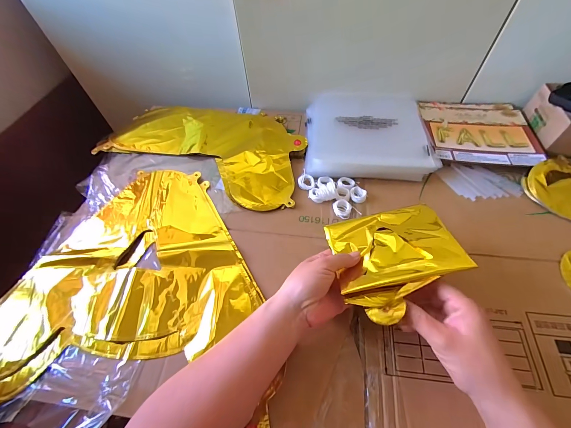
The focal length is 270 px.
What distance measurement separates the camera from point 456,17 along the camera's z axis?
1.796 ft

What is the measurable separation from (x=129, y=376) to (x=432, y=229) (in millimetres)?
417

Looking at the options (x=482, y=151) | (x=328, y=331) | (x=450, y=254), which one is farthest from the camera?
(x=482, y=151)

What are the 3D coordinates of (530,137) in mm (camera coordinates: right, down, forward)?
(457, -142, 501)

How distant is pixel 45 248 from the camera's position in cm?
43.8

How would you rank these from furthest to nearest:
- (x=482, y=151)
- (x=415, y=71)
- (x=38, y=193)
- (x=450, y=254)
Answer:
(x=38, y=193), (x=415, y=71), (x=482, y=151), (x=450, y=254)

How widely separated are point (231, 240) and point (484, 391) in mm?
338

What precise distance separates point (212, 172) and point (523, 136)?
1.925 ft

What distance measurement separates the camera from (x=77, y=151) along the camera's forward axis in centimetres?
92.0

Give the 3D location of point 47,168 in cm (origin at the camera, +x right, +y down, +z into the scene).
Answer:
(-72.4, -13.8, 81.4)

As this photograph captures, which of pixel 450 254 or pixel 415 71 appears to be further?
pixel 415 71

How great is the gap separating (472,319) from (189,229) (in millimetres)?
382

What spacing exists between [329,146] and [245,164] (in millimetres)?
163

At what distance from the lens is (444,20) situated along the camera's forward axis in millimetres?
564

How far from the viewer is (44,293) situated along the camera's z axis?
39.4 cm

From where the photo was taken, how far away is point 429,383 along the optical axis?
0.314 metres

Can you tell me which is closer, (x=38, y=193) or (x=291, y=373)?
(x=291, y=373)

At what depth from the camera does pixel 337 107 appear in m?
0.570

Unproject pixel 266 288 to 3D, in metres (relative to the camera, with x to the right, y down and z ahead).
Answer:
(-0.026, 0.106, 0.378)

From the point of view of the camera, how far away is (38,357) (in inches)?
13.71

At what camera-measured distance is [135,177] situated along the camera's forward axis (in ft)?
1.639

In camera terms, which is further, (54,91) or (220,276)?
(54,91)

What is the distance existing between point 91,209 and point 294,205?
360mm
